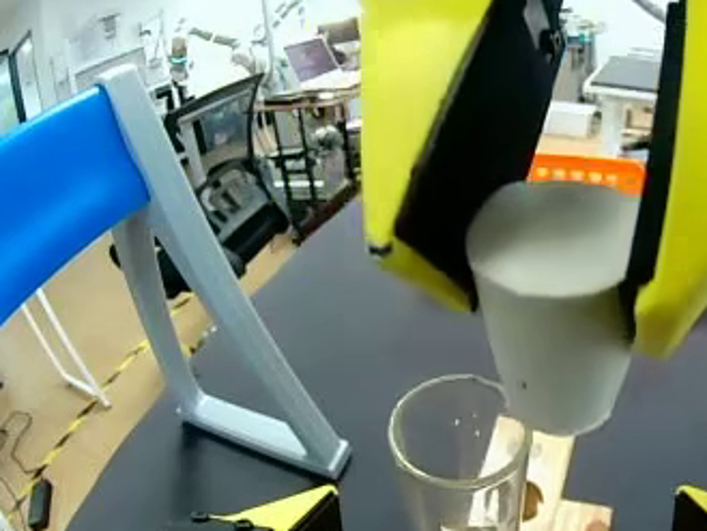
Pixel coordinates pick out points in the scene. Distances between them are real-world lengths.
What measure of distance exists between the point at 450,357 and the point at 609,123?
1553mm

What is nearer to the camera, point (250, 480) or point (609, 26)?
point (250, 480)

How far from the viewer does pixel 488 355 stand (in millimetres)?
354

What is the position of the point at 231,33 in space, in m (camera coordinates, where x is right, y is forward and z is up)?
(-0.870, 2.550, 1.435)

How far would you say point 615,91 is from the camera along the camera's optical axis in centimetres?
134.6

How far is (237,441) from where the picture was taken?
0.331 m

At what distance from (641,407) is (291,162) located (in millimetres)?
2510

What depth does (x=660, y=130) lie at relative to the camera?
0.185ft

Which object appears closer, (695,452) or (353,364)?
(695,452)

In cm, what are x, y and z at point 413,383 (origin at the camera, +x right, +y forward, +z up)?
(4.5, 34.7, -9.2)

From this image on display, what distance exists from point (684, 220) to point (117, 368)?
85.72 inches

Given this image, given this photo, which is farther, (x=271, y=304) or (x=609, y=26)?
(x=609, y=26)

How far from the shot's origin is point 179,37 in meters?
2.295

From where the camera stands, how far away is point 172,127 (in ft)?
3.425

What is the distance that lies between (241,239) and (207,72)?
1869 mm

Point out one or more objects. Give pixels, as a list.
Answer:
- glass tube (454, 510)
- pale stopper (553, 319)

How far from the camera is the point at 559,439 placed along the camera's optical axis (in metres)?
0.179

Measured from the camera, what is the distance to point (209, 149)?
4.947 meters
